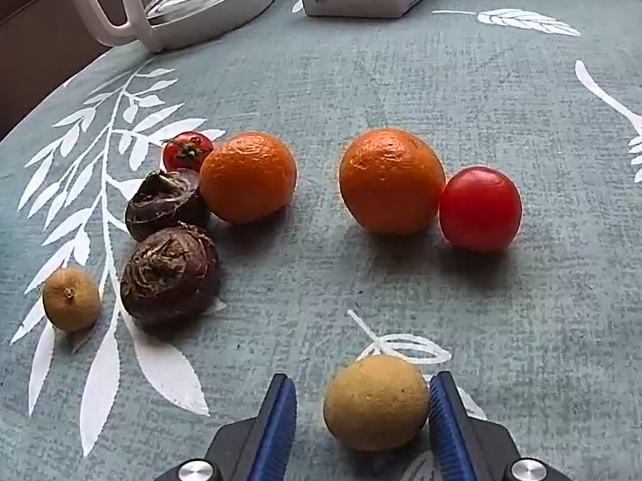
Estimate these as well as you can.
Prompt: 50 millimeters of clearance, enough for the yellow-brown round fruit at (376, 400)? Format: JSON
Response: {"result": true}

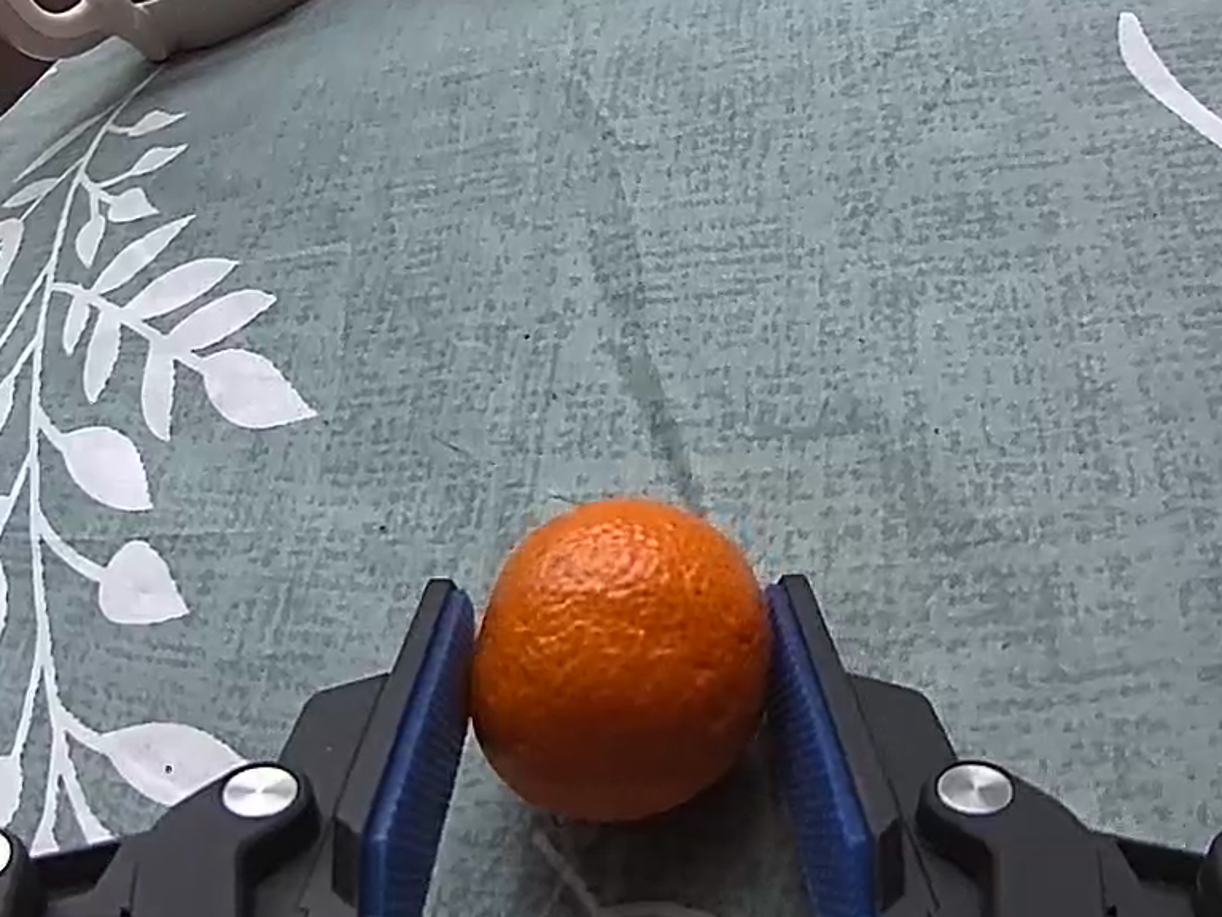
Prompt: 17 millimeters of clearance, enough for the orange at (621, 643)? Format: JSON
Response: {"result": false}

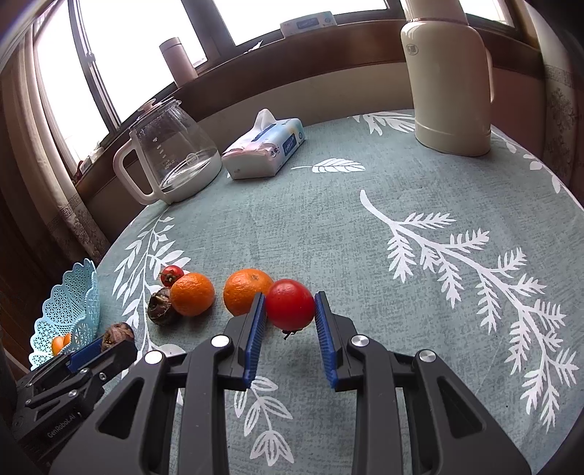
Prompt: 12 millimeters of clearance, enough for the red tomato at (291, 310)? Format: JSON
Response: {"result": false}

